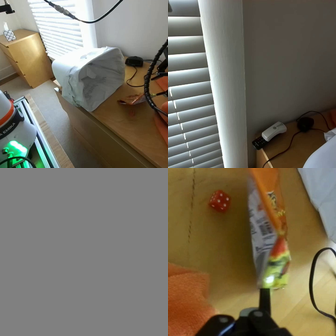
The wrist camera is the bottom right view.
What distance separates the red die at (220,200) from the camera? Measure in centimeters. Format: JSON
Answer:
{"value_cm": 21.8}
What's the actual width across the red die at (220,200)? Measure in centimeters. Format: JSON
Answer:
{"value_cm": 1.9}
